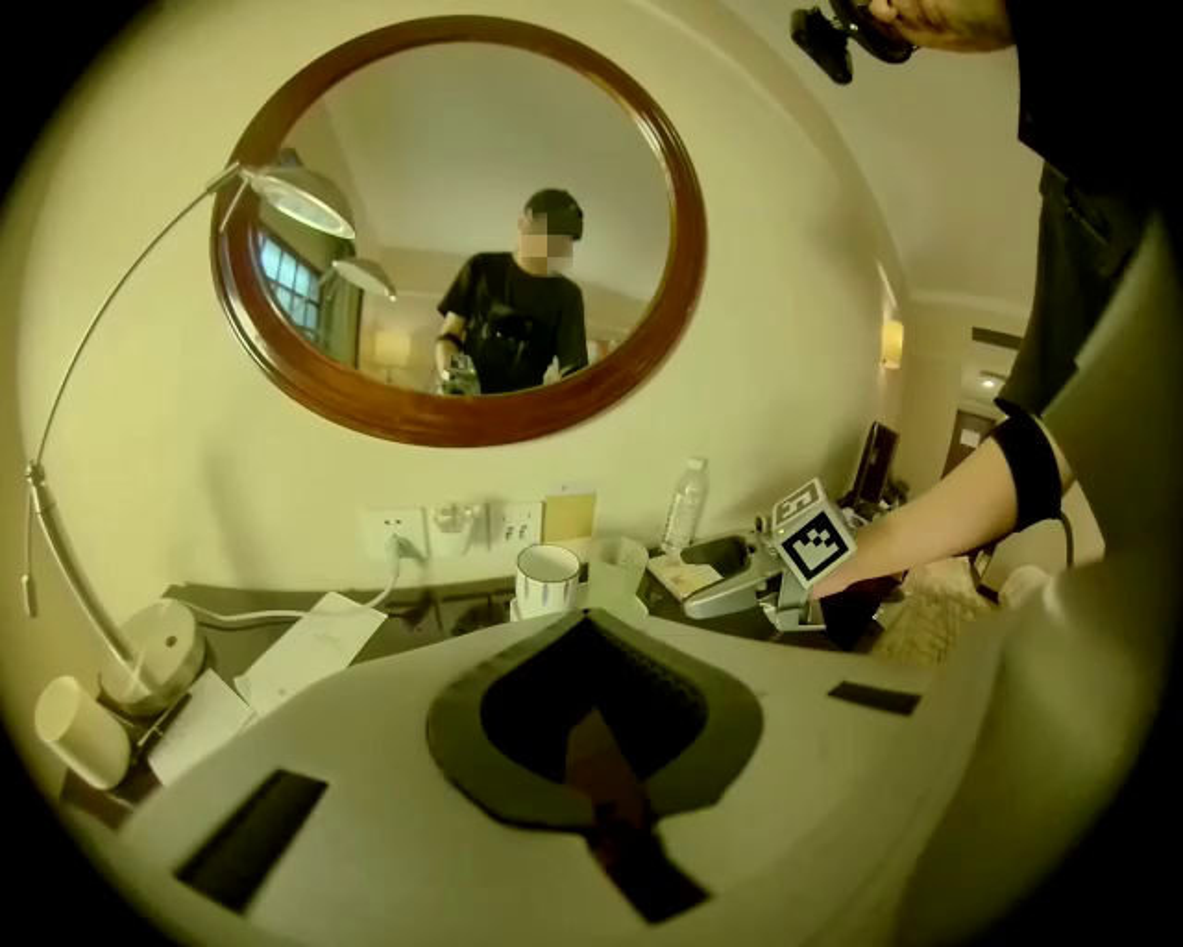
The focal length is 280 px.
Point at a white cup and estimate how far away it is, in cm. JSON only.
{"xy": [548, 570], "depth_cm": 34.4}
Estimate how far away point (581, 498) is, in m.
0.51
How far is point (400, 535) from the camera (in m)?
0.37
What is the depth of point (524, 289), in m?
0.35
